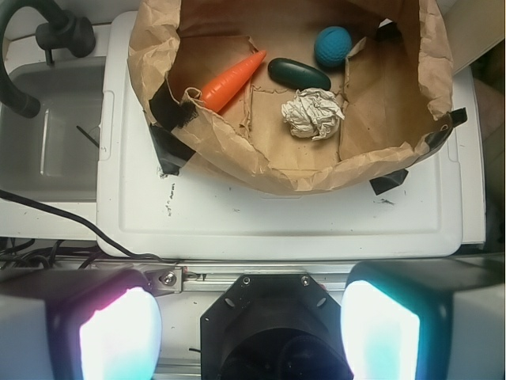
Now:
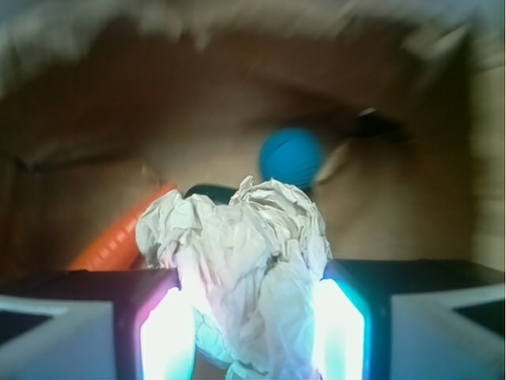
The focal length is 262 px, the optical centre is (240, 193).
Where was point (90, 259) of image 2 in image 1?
[217, 82]
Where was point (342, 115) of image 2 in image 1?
[367, 26]
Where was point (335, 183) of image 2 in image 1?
[357, 63]
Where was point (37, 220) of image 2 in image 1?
[176, 66]
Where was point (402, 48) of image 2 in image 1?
out of view
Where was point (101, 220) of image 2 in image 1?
[216, 70]
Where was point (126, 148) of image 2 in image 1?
[234, 29]
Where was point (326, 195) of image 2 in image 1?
[351, 68]
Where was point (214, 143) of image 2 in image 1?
[287, 34]
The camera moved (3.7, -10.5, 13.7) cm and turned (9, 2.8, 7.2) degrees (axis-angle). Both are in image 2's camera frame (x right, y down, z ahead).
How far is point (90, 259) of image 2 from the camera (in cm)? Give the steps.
In image 1: (217, 82)
Lens distortion: small
Corrected for the turn = (217, 82) rotated by (-9, -2.8, -7.2) degrees = (195, 132)
Disparity in y = 132 - 259 = -127 px
Pixels from centre = 132 - 193 = -61 px
Depth = (focal length * move down - pixels from centre * move ahead) / disparity = (262 * (-10.5) - (-61) * 13.7) / (-127) = (-2751 - (-835.7)) / (-127) = -1915.3 / (-127) = 15.1 cm
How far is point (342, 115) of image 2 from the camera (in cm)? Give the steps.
In image 1: (367, 26)
Lens distortion: too large to triangulate
Estimated depth ~ 17.5 cm
